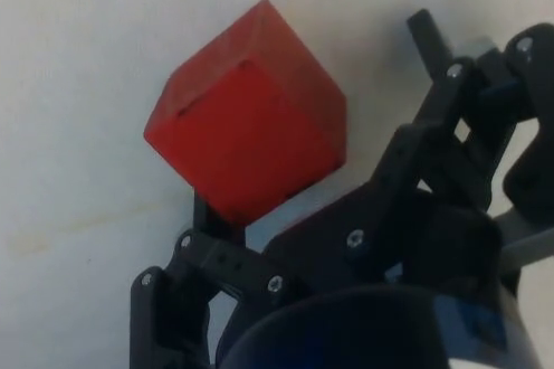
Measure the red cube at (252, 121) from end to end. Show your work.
Real size ≈ 6.5 cm
Edges: (183, 178), (320, 67)
Apparent size = √((320 - 183)² + (178 - 67)²) = 176 px
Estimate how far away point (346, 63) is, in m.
0.25
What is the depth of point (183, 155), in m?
0.23
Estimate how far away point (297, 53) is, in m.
0.24
